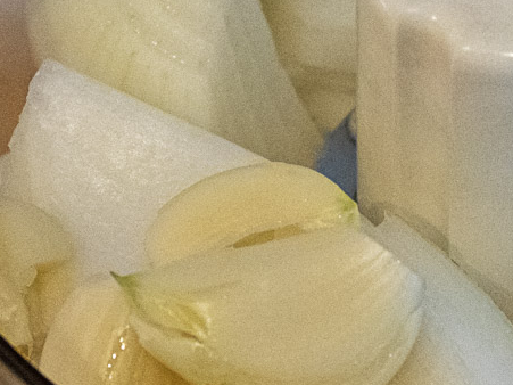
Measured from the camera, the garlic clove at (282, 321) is two hundred eighty-five millimetres away.
